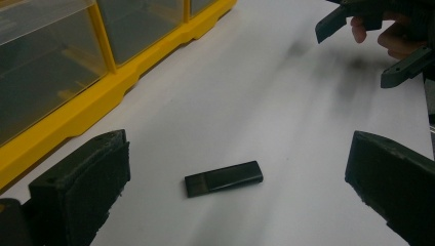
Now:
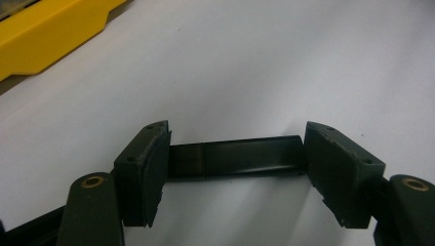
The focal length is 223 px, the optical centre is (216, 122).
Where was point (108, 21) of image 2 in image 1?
[123, 97]
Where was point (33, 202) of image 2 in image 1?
hidden
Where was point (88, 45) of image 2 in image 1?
[111, 114]
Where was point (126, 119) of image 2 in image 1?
[149, 161]
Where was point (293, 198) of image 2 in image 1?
[259, 196]
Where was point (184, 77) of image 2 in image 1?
[181, 131]
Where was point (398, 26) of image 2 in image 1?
[305, 89]
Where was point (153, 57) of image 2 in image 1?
[158, 119]
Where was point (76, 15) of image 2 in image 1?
[108, 96]
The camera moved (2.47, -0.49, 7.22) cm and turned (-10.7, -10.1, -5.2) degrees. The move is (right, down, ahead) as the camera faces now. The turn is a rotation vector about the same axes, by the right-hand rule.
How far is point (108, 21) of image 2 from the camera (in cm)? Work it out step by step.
Same point in image 1: (123, 97)
Lens distortion: small
Corrected for the turn = (123, 97) rotated by (10.7, 10.1, 5.2) degrees = (168, 49)
Disparity in x = 168 − 108 = 60 px
Pixels from centre = 168 − 216 = -48 px
Depth = (focal length × move right − pixels from centre × move ahead) / disparity = (223 × 2.47 − (-48) × 7.22) / 60 = (550.81 − (-346.56)) / 60 = 897.37 / 60 = 15.0 cm
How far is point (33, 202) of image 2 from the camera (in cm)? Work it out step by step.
Same point in image 1: hidden, so can't triangulate
Depth ≈ 9.7 cm
